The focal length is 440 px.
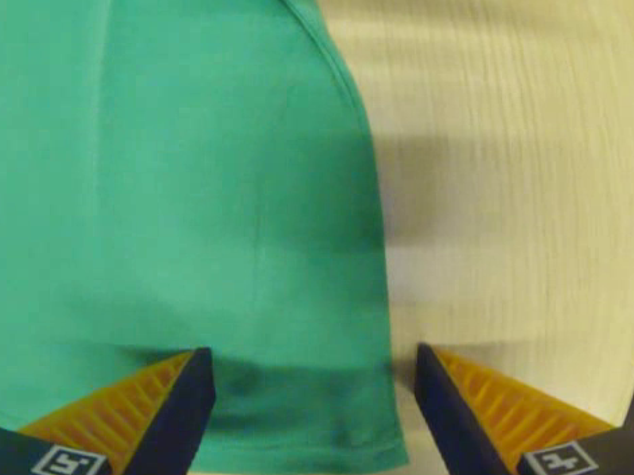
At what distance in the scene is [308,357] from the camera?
0.14 metres

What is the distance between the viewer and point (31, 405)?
0.448ft

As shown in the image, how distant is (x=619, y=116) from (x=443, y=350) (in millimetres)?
116

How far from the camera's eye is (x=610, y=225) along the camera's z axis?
0.13 meters

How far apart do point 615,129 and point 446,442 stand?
13.4 centimetres

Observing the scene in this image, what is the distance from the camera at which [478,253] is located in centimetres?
13.2

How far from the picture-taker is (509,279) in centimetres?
13.3

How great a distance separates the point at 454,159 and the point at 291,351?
0.09m

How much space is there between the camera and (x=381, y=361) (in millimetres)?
136

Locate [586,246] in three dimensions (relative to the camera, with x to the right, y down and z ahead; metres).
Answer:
(0.095, 0.007, 0.132)

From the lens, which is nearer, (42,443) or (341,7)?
(42,443)

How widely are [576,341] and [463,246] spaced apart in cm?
6.5

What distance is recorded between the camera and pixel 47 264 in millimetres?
131

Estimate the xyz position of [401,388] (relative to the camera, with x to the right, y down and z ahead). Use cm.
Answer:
(2.9, 5.9, 13.8)

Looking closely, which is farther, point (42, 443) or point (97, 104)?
point (97, 104)

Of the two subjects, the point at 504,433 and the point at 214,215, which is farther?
the point at 214,215

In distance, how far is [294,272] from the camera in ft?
0.43

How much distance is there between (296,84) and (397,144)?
0.126 ft

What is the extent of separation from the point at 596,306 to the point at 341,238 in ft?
0.33

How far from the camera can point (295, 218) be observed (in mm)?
130

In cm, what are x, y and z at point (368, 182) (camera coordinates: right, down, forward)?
(1.6, -1.9, 13.0)
